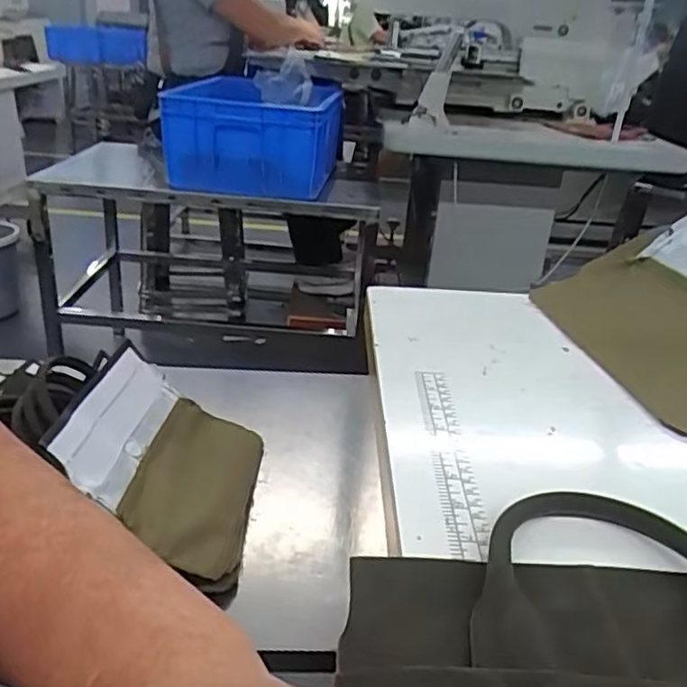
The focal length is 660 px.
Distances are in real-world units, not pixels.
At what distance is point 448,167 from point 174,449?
3.958 ft

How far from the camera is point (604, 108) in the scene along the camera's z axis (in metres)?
1.933

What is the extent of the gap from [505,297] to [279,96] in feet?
4.061

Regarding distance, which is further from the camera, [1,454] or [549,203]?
[549,203]

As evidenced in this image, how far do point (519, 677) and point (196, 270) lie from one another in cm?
223.9

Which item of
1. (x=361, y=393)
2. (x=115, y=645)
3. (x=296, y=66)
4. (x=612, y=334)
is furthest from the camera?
(x=296, y=66)

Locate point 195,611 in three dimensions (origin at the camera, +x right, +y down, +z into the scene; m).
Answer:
(-0.054, 0.098, 0.242)

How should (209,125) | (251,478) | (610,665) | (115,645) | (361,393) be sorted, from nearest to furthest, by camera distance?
(115,645) < (610,665) < (251,478) < (361,393) < (209,125)

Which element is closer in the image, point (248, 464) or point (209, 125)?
point (248, 464)

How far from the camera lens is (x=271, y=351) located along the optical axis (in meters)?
1.830

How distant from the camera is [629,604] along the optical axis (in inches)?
12.04

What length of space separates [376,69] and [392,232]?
38.78 inches

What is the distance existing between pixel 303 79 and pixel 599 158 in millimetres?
798

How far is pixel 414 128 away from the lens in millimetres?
1705

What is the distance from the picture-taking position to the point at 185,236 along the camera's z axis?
2857mm

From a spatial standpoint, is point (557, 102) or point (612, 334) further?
point (557, 102)

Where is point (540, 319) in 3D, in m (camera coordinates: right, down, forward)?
(0.180, -0.022, 0.606)

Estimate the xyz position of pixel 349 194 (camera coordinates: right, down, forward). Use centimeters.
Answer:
(1.5, -39.4, 175.2)

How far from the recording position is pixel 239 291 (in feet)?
7.571

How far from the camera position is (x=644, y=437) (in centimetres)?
44.1

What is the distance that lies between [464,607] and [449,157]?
4.974ft

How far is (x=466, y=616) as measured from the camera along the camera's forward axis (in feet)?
0.929

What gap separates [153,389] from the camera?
2.556ft
